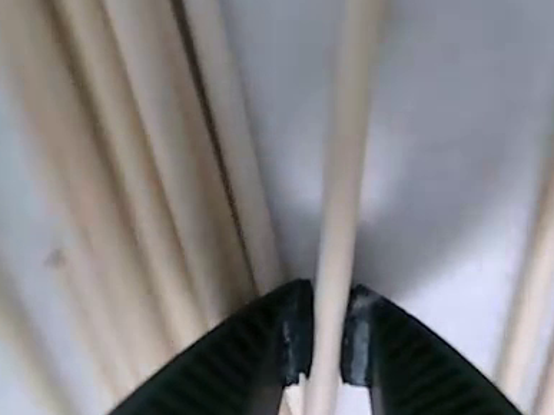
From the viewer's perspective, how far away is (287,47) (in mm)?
105

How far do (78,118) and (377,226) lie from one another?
0.177 ft

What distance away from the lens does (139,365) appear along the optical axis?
132 mm

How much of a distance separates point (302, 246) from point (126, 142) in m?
0.036

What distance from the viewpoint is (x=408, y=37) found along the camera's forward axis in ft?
0.333

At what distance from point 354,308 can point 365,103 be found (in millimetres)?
38

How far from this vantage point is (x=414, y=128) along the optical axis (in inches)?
4.24

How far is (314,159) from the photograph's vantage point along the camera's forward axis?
0.113 metres

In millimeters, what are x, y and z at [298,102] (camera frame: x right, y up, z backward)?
(4, 18, -109)

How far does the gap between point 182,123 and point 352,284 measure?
43 mm

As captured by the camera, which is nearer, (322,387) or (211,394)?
(211,394)

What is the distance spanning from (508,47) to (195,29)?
0.049m

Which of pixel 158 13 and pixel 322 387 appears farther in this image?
pixel 322 387

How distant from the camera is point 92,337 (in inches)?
5.18

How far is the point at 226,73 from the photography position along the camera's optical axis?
0.106m

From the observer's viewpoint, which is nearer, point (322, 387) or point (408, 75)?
point (408, 75)

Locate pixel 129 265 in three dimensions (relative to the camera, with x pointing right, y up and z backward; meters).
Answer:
(-0.027, -0.011, -0.124)

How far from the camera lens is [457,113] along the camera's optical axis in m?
0.106

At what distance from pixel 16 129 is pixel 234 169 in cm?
3.6

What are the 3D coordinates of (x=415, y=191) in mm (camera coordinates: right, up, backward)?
(25, 3, -113)

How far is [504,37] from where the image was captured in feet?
0.326
